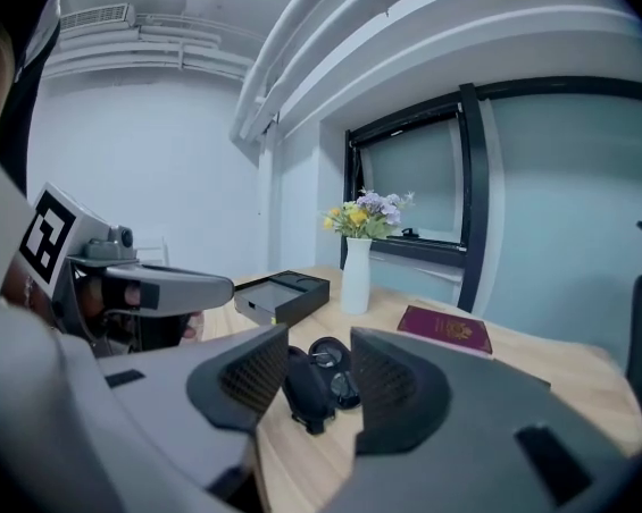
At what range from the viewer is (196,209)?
5.003 feet

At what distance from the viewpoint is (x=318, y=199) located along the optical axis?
1.17 m

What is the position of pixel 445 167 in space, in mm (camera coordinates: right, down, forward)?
(732, -514, 785)

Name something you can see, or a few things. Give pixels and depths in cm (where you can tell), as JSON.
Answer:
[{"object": "glasses", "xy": [333, 361]}, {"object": "case", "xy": [305, 390], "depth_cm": 24.1}]

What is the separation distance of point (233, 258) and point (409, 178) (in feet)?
6.13

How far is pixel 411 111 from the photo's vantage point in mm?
758

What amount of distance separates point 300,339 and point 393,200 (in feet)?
1.54

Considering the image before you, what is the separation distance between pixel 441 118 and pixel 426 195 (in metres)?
0.47

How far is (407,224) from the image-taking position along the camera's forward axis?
108.4 centimetres

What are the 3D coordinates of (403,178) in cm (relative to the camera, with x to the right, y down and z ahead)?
(56.5, -52.7, 102.4)

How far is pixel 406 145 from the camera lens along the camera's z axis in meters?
0.95

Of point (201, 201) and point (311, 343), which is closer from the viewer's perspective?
point (311, 343)

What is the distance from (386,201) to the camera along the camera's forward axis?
18.33 inches

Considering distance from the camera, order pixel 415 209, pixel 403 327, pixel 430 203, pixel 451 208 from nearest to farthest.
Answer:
pixel 403 327
pixel 451 208
pixel 430 203
pixel 415 209

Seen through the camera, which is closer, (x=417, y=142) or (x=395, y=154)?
(x=417, y=142)

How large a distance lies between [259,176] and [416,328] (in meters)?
1.80

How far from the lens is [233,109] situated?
1460mm

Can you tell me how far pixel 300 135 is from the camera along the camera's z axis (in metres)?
1.29
